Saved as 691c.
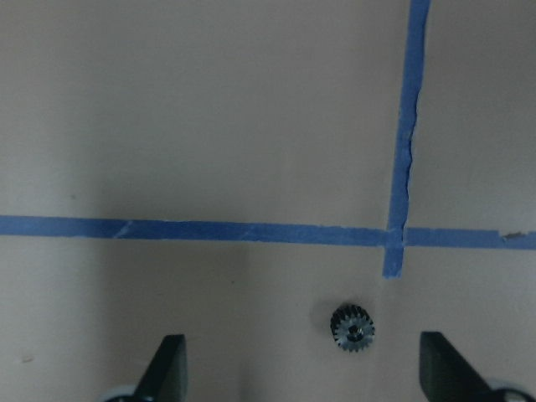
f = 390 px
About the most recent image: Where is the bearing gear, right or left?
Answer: right
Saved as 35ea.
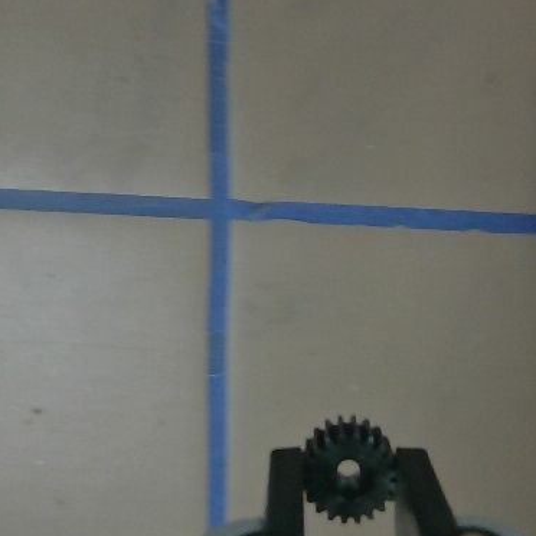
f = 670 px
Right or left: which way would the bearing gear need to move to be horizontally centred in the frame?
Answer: left
